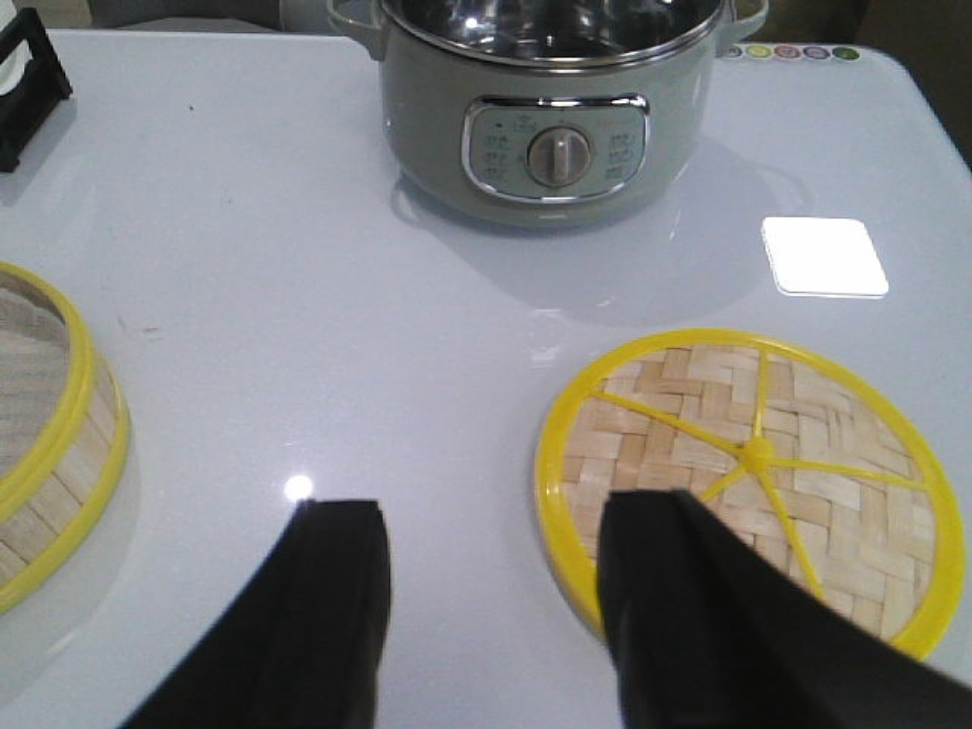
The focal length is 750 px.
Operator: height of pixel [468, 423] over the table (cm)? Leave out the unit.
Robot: 0.0
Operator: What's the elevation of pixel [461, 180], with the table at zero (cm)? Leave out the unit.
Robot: 5.5
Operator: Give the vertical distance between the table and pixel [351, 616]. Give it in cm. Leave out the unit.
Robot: 28.8
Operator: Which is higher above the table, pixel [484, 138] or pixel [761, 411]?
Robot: pixel [484, 138]
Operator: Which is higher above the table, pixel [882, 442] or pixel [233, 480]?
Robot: pixel [882, 442]
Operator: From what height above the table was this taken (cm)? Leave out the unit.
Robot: 37.1
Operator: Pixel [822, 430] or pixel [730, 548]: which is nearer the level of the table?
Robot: pixel [822, 430]
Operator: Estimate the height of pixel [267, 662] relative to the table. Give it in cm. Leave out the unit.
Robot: 29.2
